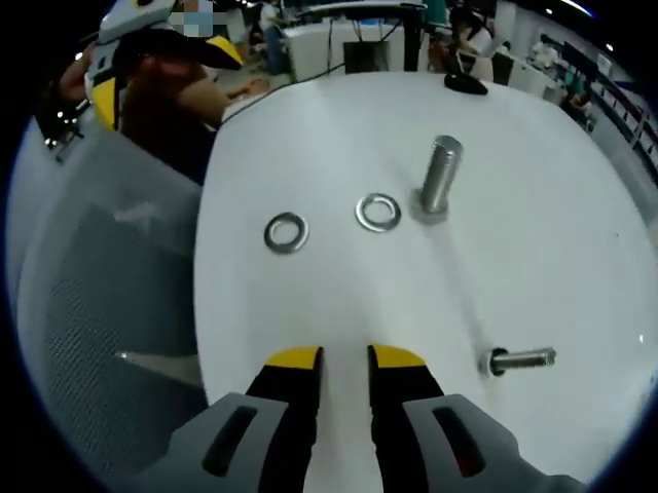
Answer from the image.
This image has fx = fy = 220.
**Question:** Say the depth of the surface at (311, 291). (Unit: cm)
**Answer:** Maybe 14.5 cm.

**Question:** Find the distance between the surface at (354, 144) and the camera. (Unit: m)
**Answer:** It's 0.213 m away.

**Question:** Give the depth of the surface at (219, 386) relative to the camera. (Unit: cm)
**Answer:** Maybe 11.7 cm.

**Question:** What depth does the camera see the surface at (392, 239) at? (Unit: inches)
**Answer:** About 6.2 in from the camera.

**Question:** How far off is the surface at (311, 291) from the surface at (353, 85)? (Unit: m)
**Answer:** approx 0.351 m

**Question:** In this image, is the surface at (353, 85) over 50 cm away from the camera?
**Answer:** no

